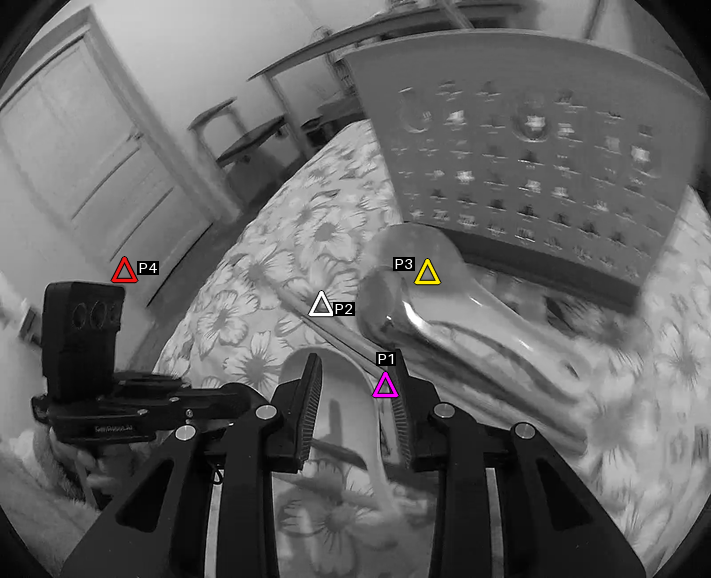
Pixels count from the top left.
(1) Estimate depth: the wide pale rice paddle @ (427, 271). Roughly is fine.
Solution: Roughly 0.18m from the viewpoint.
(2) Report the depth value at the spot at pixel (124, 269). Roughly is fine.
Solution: 1.31m.
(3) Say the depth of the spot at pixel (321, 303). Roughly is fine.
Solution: I'd say 0.19m.
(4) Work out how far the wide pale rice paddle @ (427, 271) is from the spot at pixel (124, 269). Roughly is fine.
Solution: My estimate is 1.91m.
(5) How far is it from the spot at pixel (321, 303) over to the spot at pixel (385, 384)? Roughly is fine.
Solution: About 0.08m.
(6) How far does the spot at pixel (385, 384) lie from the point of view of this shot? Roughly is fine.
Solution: Around 0.14m.
